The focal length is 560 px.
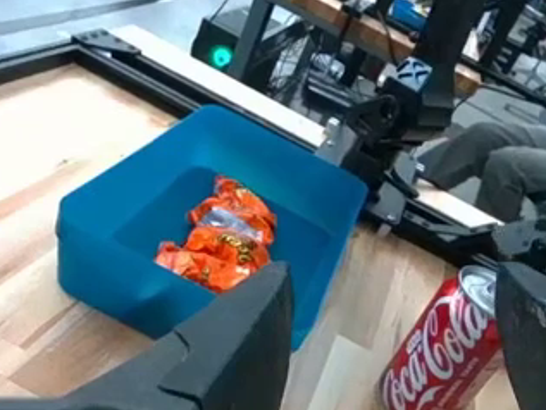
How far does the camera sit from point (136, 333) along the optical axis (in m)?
0.405

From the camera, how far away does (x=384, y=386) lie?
0.424m

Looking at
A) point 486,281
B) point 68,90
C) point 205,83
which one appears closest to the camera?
point 486,281

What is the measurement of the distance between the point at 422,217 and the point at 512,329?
59.6 centimetres

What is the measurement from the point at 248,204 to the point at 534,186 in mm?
1374

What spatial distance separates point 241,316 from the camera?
81 mm

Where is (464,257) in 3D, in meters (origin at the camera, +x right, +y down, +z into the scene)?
(0.225, 0.062, 0.634)

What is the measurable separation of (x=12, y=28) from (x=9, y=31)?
55 mm

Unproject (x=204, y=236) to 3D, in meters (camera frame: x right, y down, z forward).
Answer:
(-0.055, 0.026, 0.476)

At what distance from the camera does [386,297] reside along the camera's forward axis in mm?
540

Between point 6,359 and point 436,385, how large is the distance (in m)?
0.276

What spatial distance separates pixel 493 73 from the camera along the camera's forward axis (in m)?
1.576

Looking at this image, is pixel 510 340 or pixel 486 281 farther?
pixel 486 281

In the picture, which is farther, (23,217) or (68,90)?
(68,90)

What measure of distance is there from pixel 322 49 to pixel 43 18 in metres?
1.392

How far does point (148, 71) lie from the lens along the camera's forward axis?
0.731m

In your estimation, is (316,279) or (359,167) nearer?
(316,279)

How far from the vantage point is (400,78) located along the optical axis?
0.569m

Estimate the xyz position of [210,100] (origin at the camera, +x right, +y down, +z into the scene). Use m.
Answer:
(-0.075, -0.132, 0.721)

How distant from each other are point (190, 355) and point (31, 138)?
0.525 m

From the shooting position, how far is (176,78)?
72.4cm

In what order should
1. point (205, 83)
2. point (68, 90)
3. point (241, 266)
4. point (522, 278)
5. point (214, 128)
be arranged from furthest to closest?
point (205, 83)
point (68, 90)
point (214, 128)
point (241, 266)
point (522, 278)

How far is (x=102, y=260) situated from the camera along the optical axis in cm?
38.1
